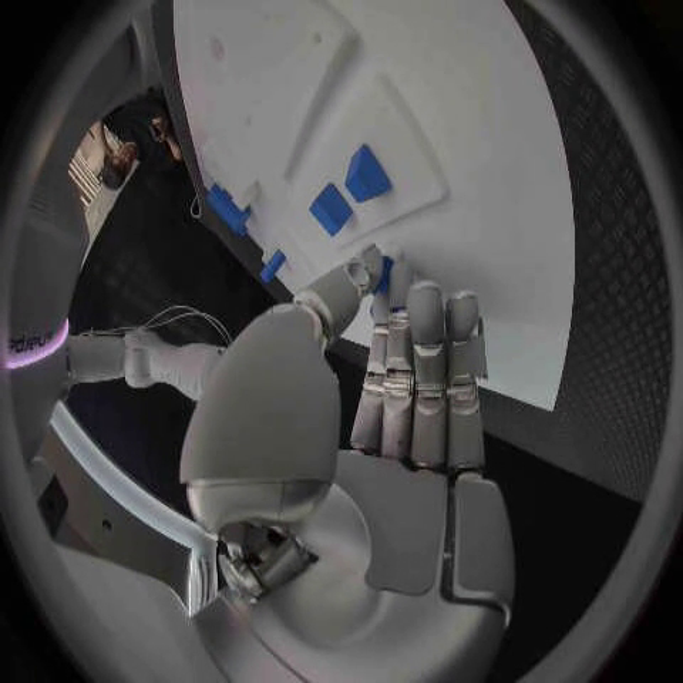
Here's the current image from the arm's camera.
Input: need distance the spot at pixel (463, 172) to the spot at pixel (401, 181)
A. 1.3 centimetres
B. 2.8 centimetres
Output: B
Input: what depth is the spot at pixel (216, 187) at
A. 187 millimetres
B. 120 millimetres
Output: A
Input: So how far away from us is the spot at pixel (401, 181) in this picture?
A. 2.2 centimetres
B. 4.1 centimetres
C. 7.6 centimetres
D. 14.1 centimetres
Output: C
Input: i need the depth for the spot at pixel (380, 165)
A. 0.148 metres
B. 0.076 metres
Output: B
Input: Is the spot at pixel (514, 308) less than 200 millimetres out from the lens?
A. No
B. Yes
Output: B
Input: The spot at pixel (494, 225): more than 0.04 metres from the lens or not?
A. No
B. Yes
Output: B
